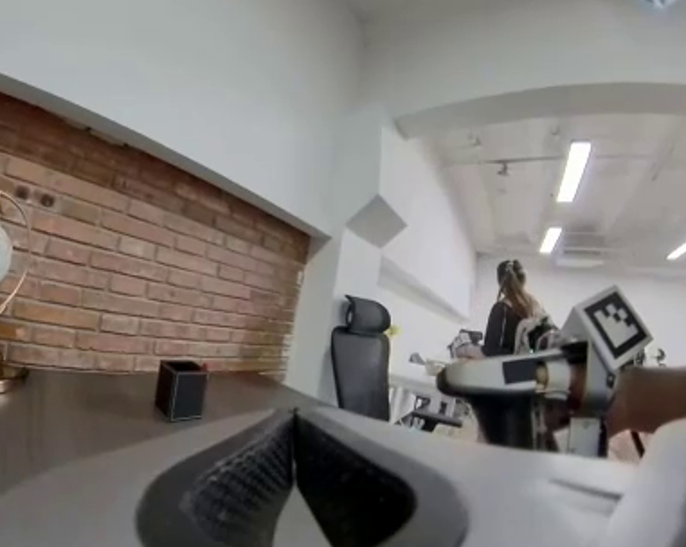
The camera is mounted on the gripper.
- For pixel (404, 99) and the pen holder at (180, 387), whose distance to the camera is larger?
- pixel (404, 99)
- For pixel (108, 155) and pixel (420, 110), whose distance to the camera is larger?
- pixel (420, 110)
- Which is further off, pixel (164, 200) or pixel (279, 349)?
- pixel (279, 349)
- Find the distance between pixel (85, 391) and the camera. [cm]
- 41.6 centimeters
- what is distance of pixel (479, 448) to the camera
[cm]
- 7.3 centimeters
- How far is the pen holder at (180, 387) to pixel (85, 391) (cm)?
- 25.5 centimeters
